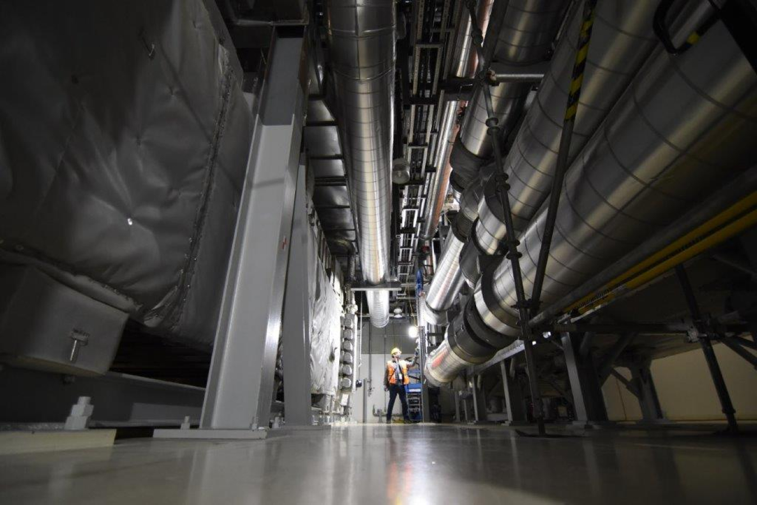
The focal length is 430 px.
Q1. What distance separates the black support strut at pixel 709,350 from the camera? Give it in metres. Leave out the unit.
A1. 2.77

Q2. How far off is the spot at 21,352 from the black support strut at pixel 709,350? Give it in metres. Leave out the unit.
A2. 3.87

Q3. Measure the straight-line distance from the spot at 366,77 to the spot at 709,94. Give it in metres. Leave out the unit.
A3. 2.88

Q4. The spot at 650,142: more than 3 m from the lens or not? Return a boolean.
A4. false

Q5. camera to the spot at 709,94 distance pls
Give it in metres. Leave out the unit.
A5. 1.88

Q6. Depth to the spot at 366,77, please. Give it in metres. Leave out the unit.
A6. 4.09

